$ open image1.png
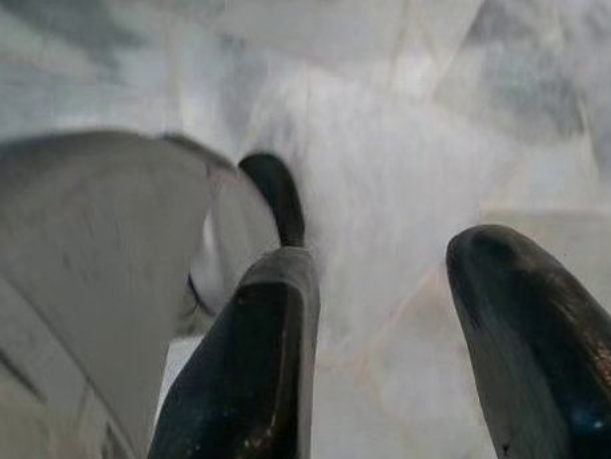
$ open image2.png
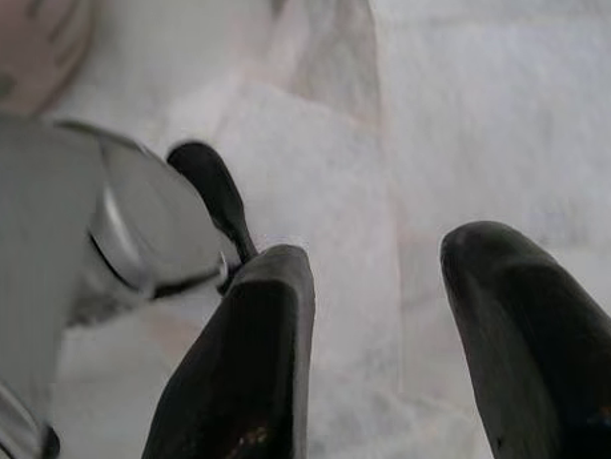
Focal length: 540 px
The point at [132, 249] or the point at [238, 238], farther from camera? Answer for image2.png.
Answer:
the point at [238, 238]
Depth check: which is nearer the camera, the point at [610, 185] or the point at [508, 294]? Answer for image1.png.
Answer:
the point at [508, 294]
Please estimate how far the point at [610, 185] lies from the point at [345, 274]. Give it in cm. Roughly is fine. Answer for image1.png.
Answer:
34 centimetres
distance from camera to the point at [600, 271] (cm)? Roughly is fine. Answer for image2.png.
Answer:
66 centimetres
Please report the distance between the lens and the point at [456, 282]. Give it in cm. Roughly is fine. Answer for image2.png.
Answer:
9 centimetres
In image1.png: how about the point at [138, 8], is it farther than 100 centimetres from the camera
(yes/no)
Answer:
no
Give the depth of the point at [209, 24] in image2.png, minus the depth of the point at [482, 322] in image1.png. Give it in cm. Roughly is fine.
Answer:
54 centimetres
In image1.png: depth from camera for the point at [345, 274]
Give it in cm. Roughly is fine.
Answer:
63 centimetres
